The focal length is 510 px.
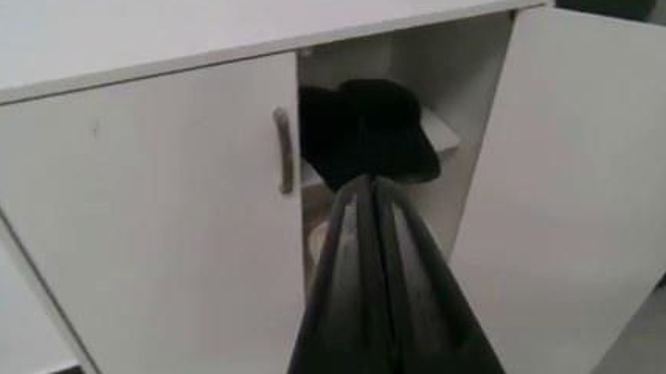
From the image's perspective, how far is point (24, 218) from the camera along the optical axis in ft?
1.32

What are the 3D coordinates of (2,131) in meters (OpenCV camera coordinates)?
(-0.232, -0.039, 0.357)

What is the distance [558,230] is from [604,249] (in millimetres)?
60

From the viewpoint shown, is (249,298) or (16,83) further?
(249,298)

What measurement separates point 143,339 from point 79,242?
16.4 cm

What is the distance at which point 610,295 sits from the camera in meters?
0.68

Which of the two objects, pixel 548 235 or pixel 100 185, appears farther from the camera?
pixel 548 235

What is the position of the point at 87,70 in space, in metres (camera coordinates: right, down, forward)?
(-0.171, -0.081, 0.359)

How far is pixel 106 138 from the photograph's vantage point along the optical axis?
15.55 inches

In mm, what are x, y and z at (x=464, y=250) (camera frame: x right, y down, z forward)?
(190, 92, 732)

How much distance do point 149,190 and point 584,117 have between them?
446mm

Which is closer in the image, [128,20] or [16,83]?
[16,83]

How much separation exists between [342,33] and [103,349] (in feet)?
1.34

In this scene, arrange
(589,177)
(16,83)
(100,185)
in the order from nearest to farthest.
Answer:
(16,83), (100,185), (589,177)

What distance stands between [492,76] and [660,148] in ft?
0.62

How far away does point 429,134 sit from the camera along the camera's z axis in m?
0.70

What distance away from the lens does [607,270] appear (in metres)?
0.66

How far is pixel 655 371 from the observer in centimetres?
110.1

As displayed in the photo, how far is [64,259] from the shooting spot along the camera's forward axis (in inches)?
17.47

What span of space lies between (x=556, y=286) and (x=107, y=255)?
0.58m

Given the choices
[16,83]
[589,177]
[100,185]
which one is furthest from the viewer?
[589,177]

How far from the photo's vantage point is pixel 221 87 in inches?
16.20

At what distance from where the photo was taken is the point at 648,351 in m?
1.14
